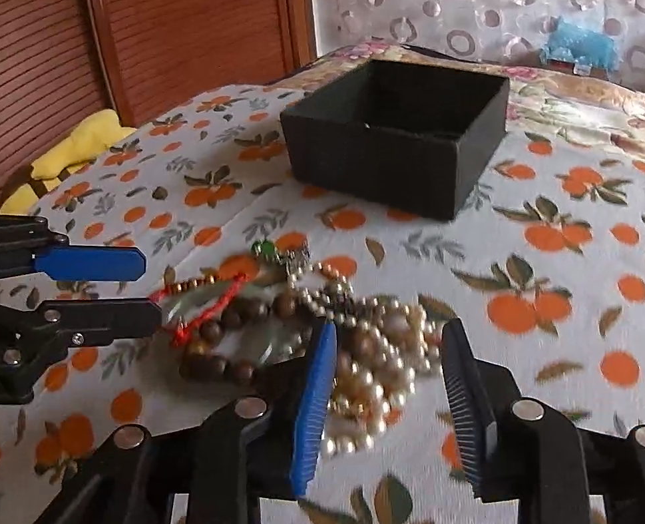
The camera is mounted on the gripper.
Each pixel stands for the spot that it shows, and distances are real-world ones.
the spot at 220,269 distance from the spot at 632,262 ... 250 mm.
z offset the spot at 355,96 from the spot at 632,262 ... 135 mm.
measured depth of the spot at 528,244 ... 220 mm.
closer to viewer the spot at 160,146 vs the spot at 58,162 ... The spot at 160,146.
